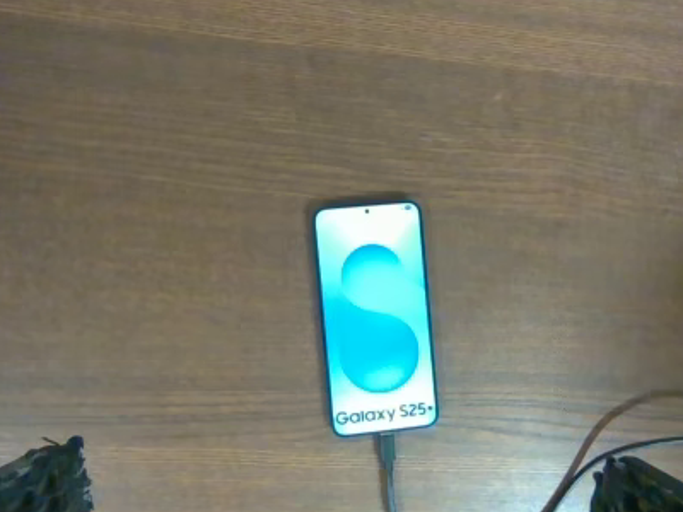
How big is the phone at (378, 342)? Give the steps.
Physical size ≈ 15.8 cm
Endpoints: (366, 205), (386, 431)
Apparent size = √((386 − 366)² + (431 − 205)²) = 227 px
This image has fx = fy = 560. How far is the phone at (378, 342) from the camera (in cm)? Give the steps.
Distance = focal length × physical size / apparent size = 560 × 15.8 / 227 = 39.0 cm
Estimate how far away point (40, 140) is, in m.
0.36
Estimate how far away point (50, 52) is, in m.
0.36
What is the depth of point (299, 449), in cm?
38.5
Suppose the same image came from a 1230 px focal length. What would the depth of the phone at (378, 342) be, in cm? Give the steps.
Distance = focal length × physical size / apparent size = 1230 × 15.8 / 227 = 85.6 cm
